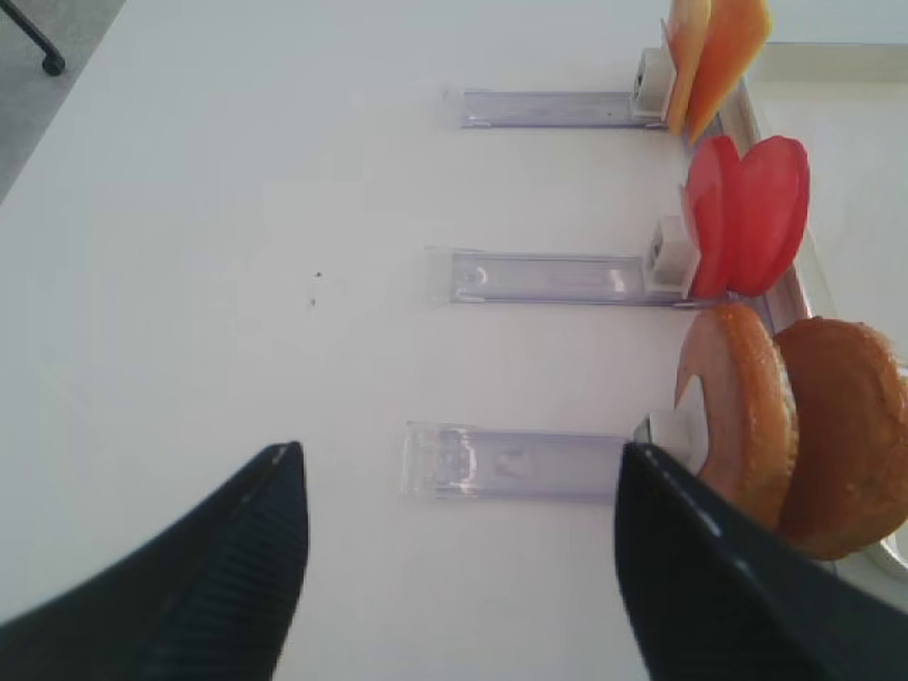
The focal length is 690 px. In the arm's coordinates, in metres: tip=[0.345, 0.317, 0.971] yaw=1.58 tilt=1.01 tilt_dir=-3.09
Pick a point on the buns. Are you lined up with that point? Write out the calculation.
Buns: at (788, 427)
Going straight down, the gripper lands at: (489, 672)
Gap right in the image ≈ 0.106 m
Gap up in the image ≈ 0.058 m
Image right, in the arm's axes = (cos(yaw), sin(yaw)) = (cos(1.58), sin(1.58)) = (-0.009, 1.000)
Image up, in the arm's axes = (-sin(yaw), cos(yaw)) = (-1.000, -0.009)
Move = gap right * image right + gap up * image up = 0.106 * (-0.009, 1.000) + 0.058 * (-1.000, -0.009) = (-0.059, 0.105) m
New position = tip + move = (0.345, 0.317) + (-0.059, 0.105) = (0.286, 0.422) m
Distance to move = sqrt((-0.059)^2 + 0.105^2) = 0.120 m
Lined up (within 0.02 m)? 0.120 >= 0.02, so no
